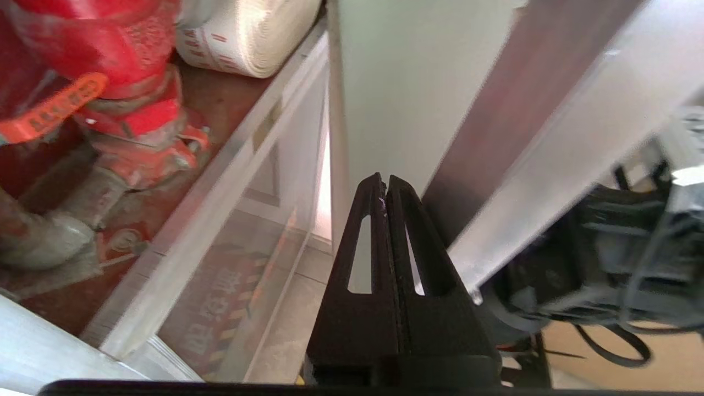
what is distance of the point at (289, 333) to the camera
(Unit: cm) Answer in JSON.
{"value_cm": 121.7}
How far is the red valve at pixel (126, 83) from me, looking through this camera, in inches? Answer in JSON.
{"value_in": 11.8}
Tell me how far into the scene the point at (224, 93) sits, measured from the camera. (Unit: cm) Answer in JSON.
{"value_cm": 50.7}
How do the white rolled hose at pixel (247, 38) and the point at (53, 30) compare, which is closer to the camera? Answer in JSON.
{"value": "point at (53, 30)"}
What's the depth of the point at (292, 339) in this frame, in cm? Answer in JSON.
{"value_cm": 120.9}
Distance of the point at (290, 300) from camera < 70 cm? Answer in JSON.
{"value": false}
